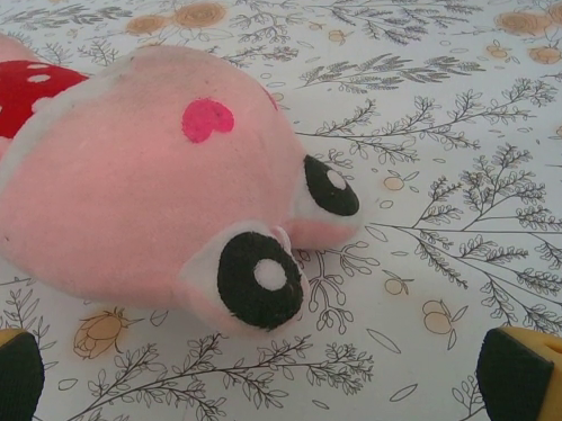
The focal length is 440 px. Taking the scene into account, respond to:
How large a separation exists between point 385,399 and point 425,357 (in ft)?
0.070

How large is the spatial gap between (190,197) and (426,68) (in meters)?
0.204

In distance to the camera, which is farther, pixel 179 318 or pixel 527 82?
pixel 527 82

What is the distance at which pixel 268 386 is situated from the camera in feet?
0.517

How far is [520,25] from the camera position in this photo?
295 mm

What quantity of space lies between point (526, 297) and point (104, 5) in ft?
1.164

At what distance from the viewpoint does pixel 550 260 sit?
0.605 feet

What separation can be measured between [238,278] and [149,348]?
67 mm

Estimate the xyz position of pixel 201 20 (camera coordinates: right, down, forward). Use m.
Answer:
(-0.059, -0.141, 0.320)

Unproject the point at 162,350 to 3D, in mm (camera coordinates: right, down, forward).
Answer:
(-45, 53, 167)

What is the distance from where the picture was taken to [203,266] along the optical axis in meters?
0.123

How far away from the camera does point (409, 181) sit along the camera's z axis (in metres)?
0.213

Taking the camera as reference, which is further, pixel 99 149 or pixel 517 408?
pixel 99 149

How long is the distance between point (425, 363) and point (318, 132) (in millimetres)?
126

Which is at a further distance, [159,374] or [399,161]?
[399,161]

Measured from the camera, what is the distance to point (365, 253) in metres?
0.190

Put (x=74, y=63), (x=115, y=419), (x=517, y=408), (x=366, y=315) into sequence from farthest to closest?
(x=74, y=63) > (x=366, y=315) > (x=115, y=419) > (x=517, y=408)

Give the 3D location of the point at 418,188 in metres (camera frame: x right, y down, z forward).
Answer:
(0.064, -0.010, 0.210)

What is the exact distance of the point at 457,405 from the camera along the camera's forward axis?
0.152 m

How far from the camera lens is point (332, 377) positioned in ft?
0.522

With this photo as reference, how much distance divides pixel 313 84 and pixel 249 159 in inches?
5.95

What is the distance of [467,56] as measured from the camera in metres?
0.275

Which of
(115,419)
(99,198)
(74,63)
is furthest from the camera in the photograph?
(74,63)
